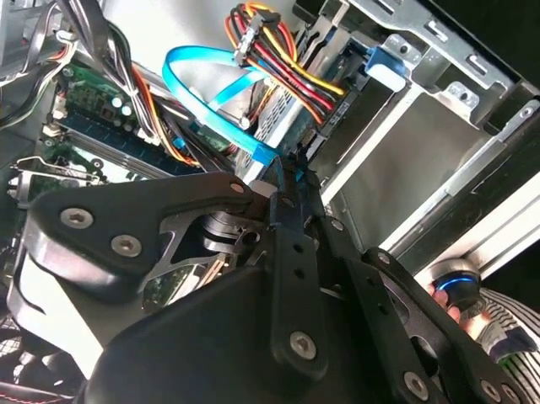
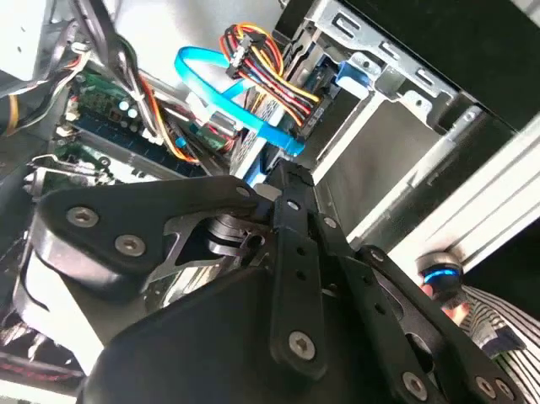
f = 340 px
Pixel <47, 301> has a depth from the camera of 2.8 inches.
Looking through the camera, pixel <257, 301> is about 3.0 inches away.
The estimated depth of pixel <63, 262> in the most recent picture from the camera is 2.6 inches.
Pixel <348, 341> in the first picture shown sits 3.1 inches from the camera.
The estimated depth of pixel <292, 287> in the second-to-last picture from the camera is 3.0 inches.
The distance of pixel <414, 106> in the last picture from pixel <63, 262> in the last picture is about 5.7 inches.
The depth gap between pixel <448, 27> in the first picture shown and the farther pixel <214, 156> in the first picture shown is 5.3 inches.
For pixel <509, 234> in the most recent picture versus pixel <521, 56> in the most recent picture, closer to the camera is pixel <521, 56> in the most recent picture.
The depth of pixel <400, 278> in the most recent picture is 4.3 inches.
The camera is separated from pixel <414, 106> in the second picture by 5.9 inches.
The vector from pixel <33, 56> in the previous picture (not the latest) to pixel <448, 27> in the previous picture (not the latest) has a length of 8.9 inches.
